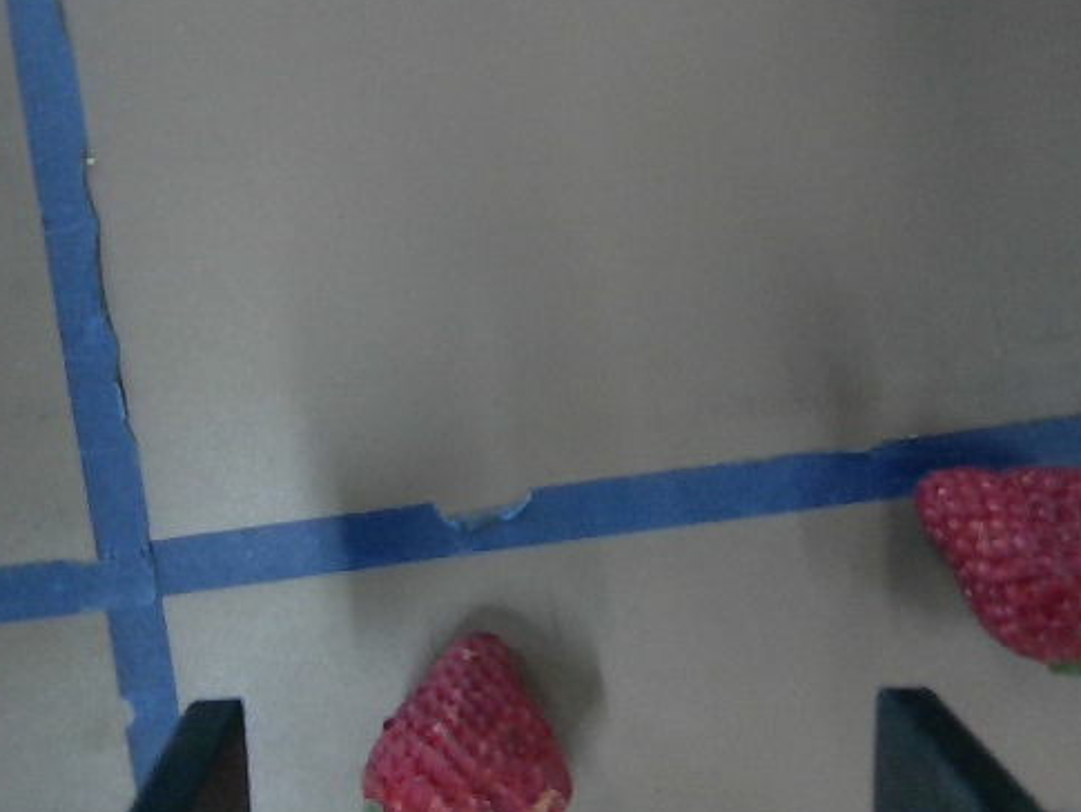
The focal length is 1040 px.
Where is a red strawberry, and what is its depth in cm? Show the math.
Location: (464, 777)
Edge pixels: (371, 756), (560, 756)
Span in the image = 560 - 371 = 189 px
Real span ≈ 2.9 cm
Distance from the camera = focal length * real span / span in the image = 1040 * 2.9 / 189 = 16.0 cm
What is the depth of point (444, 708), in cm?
16.0
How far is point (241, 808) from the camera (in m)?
0.144
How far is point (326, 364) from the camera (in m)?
0.175
